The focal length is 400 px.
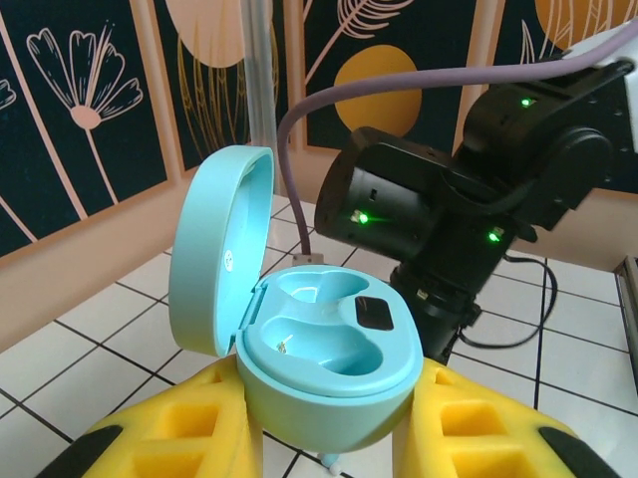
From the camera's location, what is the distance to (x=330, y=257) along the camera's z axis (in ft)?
2.235

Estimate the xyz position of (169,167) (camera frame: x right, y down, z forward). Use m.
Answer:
(-0.259, -0.129, 0.692)

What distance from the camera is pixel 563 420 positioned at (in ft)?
1.335

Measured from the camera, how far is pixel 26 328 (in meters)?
0.528

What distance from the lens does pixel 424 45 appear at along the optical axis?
674mm

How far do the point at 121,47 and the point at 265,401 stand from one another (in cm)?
63.5

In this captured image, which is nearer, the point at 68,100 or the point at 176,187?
the point at 68,100

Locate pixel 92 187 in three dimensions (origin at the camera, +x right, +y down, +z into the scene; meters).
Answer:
(-0.327, -0.078, 0.568)

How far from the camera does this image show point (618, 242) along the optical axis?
672 mm

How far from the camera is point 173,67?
0.650 meters

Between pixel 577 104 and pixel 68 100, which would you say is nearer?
pixel 577 104

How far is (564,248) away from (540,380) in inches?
14.20

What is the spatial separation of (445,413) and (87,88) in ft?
2.025

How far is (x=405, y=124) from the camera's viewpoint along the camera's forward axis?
75.2cm

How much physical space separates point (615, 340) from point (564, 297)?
0.090m

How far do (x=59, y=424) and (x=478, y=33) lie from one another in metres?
0.781

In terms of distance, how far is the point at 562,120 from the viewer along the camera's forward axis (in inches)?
7.84

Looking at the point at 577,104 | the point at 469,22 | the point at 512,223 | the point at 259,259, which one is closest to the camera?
the point at 259,259

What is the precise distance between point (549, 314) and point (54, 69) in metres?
0.731

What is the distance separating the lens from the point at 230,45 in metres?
0.755

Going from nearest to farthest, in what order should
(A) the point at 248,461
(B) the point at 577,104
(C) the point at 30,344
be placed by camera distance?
(A) the point at 248,461 < (B) the point at 577,104 < (C) the point at 30,344

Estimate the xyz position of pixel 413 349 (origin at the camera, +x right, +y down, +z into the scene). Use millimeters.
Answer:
(20, 22, 82)
